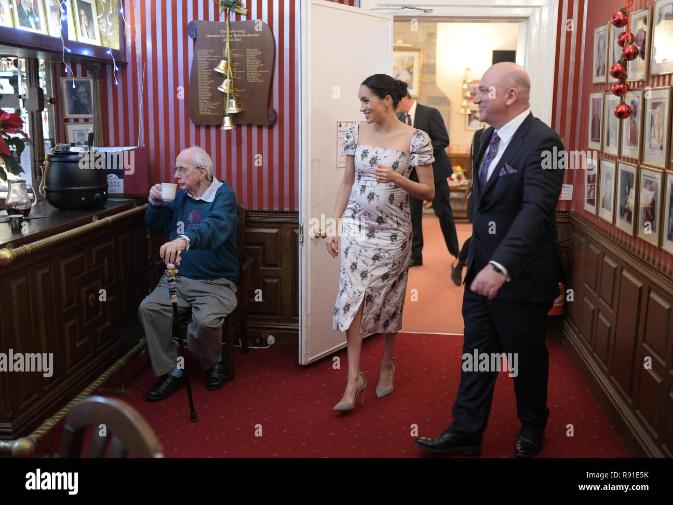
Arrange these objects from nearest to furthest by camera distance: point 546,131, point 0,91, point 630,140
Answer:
point 546,131, point 630,140, point 0,91

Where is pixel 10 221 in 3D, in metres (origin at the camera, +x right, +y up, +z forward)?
(-1.54, 0.15, 3.23)

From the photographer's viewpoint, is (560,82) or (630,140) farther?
(560,82)

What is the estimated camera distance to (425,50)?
1041cm

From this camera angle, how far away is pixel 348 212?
3.65 m

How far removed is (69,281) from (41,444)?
32.2 inches

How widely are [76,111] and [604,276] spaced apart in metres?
3.49

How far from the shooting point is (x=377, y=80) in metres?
3.45

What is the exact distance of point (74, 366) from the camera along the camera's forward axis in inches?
143

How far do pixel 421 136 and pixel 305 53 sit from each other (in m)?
0.86

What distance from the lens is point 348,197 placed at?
12.2ft

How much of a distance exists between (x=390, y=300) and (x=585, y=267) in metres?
1.34

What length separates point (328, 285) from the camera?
4332mm

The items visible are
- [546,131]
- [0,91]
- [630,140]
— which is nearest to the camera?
[546,131]

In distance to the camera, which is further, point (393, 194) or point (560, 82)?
point (560, 82)

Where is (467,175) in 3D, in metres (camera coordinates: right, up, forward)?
(1.98, 1.16, 10.34)

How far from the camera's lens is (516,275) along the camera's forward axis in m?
2.84

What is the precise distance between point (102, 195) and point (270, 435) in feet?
5.71

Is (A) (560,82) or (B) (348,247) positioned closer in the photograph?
(B) (348,247)

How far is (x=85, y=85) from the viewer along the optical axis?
180 inches

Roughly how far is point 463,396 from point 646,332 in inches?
34.4

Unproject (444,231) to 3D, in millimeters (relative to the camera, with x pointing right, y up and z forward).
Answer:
(1057, 201, 6737)

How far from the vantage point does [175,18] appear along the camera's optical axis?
4477 millimetres
